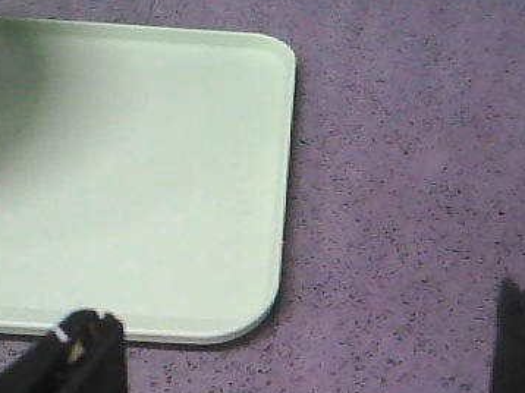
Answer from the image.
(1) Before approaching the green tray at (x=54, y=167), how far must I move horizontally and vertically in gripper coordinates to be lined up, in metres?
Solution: 0.141 metres left, 0.081 metres down
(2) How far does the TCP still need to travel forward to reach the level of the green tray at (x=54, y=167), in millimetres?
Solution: 291 millimetres
